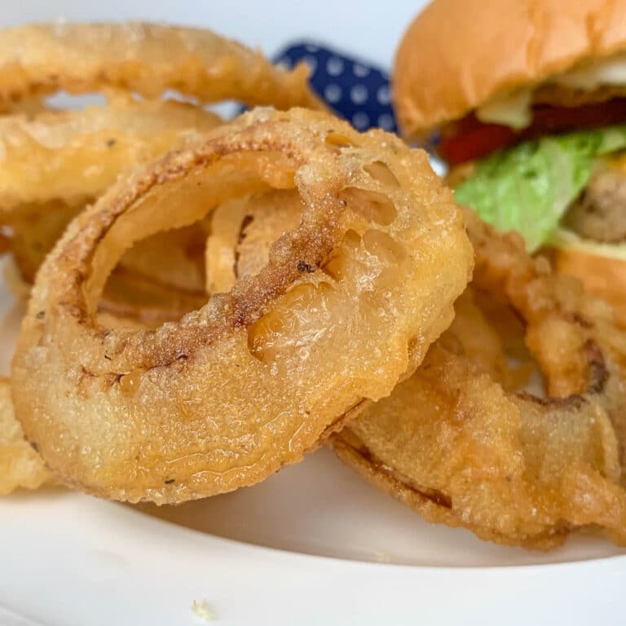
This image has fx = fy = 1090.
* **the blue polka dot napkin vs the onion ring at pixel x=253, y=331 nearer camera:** onion ring
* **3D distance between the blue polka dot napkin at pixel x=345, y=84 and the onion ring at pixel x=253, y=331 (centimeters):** 21.3
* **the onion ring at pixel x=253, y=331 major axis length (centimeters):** 8.0
